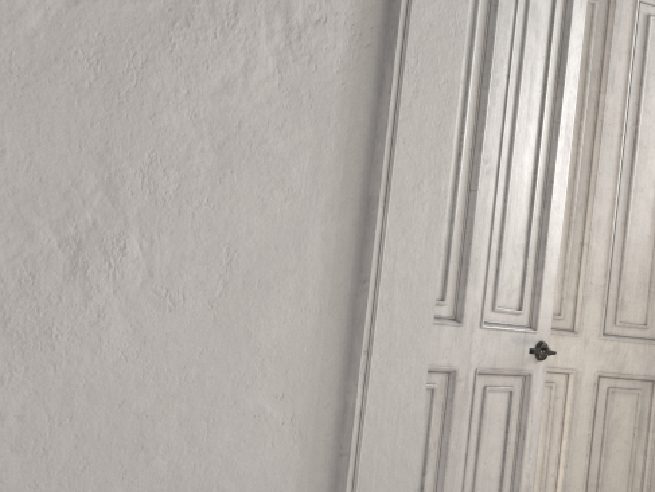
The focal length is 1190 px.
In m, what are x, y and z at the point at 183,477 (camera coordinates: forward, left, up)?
(3.53, 0.42, -0.68)

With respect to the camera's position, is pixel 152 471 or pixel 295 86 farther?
pixel 295 86

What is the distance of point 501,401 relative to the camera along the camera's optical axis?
4672mm

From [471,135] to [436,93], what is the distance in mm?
292

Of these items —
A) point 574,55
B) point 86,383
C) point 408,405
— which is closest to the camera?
point 86,383

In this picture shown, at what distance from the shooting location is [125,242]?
132 inches

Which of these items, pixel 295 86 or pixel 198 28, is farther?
pixel 295 86

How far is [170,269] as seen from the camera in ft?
11.4

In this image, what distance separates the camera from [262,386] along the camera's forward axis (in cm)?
373

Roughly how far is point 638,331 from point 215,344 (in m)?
2.65

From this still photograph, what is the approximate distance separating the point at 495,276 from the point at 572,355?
0.99 m

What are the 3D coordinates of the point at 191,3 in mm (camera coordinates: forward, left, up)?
(3471, 379, 687)

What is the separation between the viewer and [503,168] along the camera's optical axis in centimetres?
460

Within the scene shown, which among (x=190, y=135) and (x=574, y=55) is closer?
(x=190, y=135)

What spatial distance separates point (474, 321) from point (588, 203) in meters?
1.24

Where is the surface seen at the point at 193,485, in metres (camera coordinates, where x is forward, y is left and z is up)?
(3.56, 0.39, -0.71)

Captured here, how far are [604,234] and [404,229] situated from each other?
64.6 inches

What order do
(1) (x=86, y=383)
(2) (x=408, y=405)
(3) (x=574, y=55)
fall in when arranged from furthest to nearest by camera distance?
(3) (x=574, y=55) > (2) (x=408, y=405) > (1) (x=86, y=383)

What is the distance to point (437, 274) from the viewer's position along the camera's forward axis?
4292mm

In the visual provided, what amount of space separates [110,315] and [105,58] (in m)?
0.69

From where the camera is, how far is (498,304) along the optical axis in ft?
15.2

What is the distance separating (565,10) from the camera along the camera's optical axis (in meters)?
4.84

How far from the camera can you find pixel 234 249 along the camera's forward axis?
362cm
